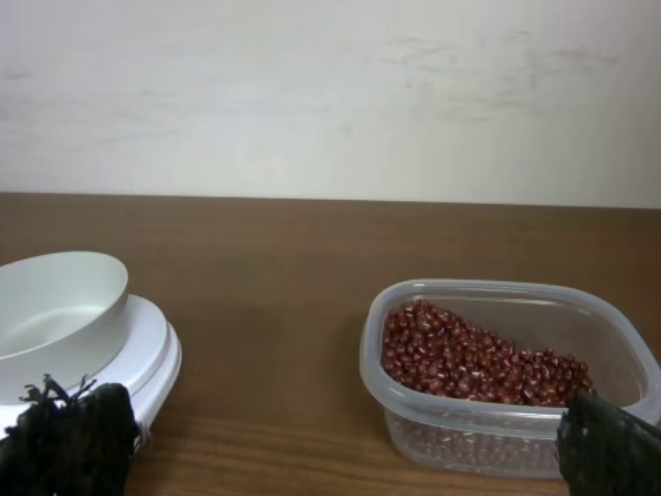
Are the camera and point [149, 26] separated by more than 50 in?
No
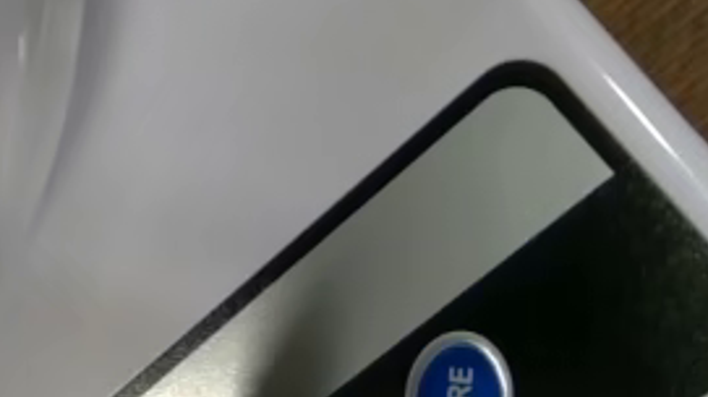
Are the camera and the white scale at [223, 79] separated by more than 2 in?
Yes
